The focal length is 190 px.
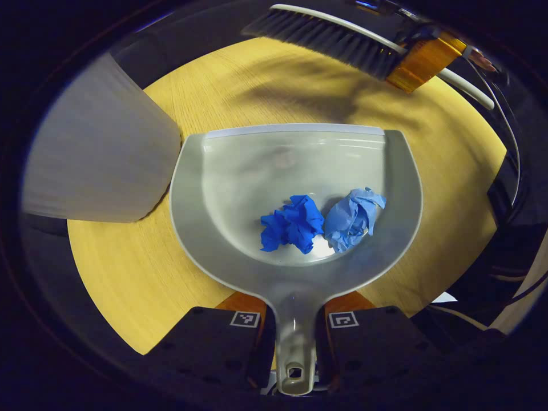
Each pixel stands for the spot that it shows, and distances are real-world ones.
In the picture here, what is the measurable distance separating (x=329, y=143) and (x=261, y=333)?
0.497ft

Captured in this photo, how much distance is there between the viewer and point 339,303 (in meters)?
0.083

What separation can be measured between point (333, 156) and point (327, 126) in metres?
0.029

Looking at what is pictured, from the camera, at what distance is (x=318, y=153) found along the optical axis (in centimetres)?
13.6

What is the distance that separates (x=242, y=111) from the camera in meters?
0.172

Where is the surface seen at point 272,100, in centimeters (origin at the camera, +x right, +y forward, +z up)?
(-0.6, 16.9, 13.2)

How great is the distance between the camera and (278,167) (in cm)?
14.0

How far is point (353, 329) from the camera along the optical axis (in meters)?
0.056

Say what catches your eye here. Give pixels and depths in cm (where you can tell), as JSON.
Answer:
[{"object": "light blue paper ball", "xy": [353, 218]}, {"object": "grey garbage bin", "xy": [95, 154]}, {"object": "round wooden desktop", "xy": [443, 154]}, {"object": "dark blue paper ball", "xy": [292, 224]}, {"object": "grey dustpan", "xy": [294, 188], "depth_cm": 14.0}, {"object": "small broom", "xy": [329, 37]}]

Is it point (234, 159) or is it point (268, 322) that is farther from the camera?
point (234, 159)

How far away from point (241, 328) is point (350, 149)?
156mm

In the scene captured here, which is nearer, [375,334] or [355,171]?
[375,334]

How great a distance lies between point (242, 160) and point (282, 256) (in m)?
0.091

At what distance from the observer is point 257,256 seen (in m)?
0.136

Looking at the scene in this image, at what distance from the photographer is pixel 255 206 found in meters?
0.142

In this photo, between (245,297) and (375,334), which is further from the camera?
(245,297)

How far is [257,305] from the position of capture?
91mm

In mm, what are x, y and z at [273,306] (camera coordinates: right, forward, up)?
(-2, 90, -66)
